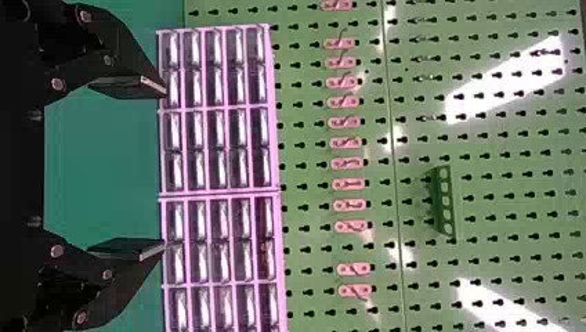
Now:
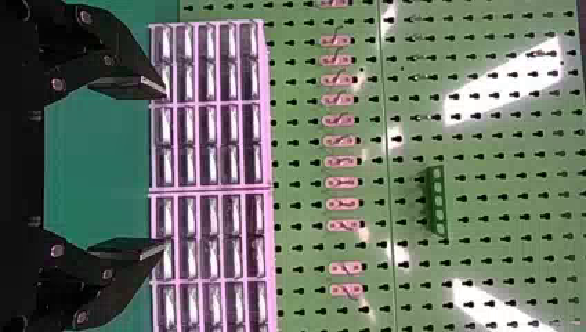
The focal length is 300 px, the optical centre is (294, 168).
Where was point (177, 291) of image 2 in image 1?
[189, 294]
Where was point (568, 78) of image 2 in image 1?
[573, 76]
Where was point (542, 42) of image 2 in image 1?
[546, 40]
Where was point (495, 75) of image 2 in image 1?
[500, 74]
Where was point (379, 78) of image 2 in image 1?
[384, 79]
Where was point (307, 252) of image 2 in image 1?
[315, 253]
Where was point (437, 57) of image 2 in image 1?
[441, 57]
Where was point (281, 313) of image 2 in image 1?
[290, 314]
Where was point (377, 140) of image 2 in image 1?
[383, 141]
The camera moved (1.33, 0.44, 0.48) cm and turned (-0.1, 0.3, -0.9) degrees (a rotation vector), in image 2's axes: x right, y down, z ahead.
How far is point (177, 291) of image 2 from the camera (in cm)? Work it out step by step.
Same point in image 1: (189, 294)
Lens distortion: small
Corrected for the turn = (189, 294) rotated by (0.1, -0.3, 0.9) degrees = (185, 292)
Parallax in x = 185 - 177 = 8 px, too small to triangulate
Estimated depth: about 54.2 cm
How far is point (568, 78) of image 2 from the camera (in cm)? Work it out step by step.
Same point in image 1: (573, 76)
Lens distortion: small
Corrected for the turn = (573, 76) rotated by (0.1, -0.3, 0.9) degrees = (572, 80)
Parallax in x = 572 - 568 = 4 px, too small to triangulate
Estimated depth: about 72.3 cm
